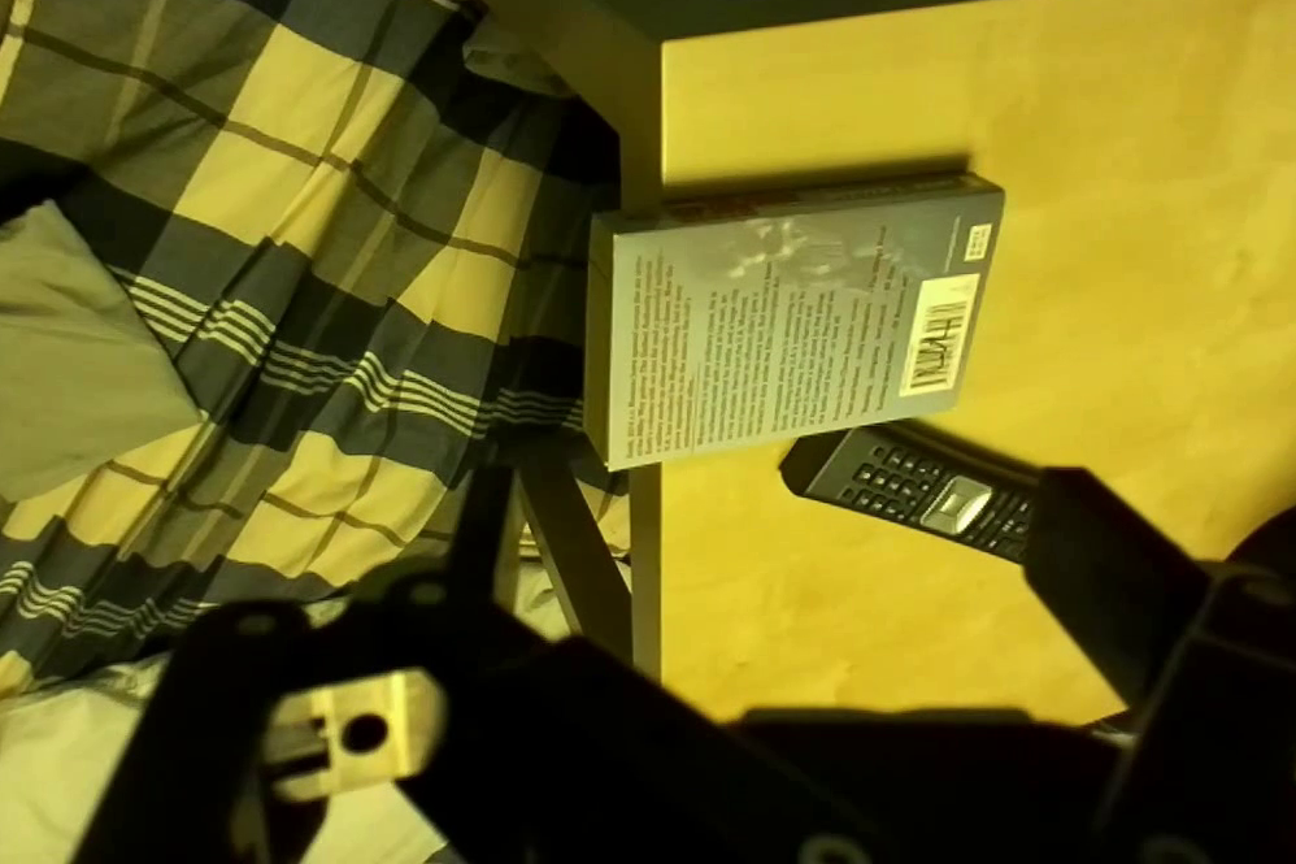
Question: What size is the thick rectangular paperback book along its longest edge? Measure in mm. Say it as you would aloud.
Answer: One hundred seventy-six millimetres.

Question: Out of the thick rectangular paperback book and the black remote, which is closer in?
Answer: The thick rectangular paperback book.

